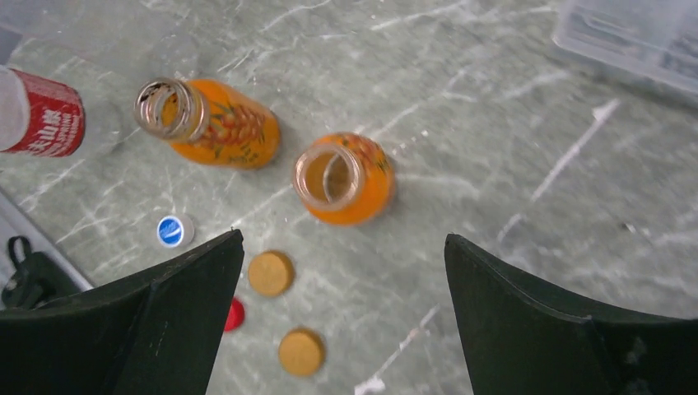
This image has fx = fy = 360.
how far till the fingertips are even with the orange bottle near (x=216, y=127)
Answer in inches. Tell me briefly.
4.3 in.
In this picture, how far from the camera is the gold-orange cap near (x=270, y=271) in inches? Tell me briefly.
Depth: 12.4 in.
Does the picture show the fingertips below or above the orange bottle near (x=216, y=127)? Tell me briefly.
In the picture, the fingertips are below the orange bottle near (x=216, y=127).
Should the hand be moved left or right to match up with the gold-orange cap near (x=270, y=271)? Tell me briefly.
Going by the photo, left.
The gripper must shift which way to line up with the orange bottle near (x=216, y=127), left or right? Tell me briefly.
Left, as far as I can tell.
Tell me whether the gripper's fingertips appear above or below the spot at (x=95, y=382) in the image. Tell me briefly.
The gripper's fingertips appear above the spot at (x=95, y=382) in the image.
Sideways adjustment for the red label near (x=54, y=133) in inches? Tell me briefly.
Maybe 9.5 in left.
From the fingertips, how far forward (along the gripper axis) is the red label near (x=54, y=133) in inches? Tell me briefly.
5.6 in in the pointing direction.
